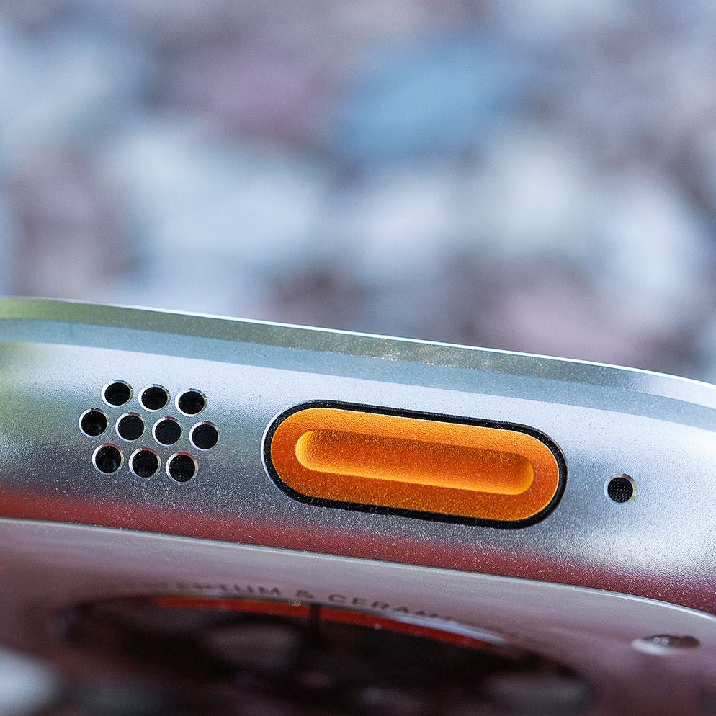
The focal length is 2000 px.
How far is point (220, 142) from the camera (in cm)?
15.7
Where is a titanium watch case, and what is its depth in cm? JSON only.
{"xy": [355, 565], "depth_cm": 10.3}
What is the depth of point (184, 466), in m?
0.104
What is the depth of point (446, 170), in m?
0.155
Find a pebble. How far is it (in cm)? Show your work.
Pixel: (215, 199)
Endpoints: (101, 163), (318, 228)
Size in pixels = √((318 - 101)² + (228 - 163)²) = 227 px
Real size ≈ 1.7 cm
Distance = focal length · real size / size in pixels = 2000 · 1.7 / 227 = 15.0 cm
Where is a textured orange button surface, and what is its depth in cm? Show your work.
Pixel: (417, 464)
Endpoints: (270, 447), (560, 482)
Size in pixels = √((560 - 270)² + (482 - 447)²) = 292 px
Real size ≈ 1.5 cm
Distance = focal length · real size / size in pixels = 2000 · 1.5 / 292 = 10.3 cm
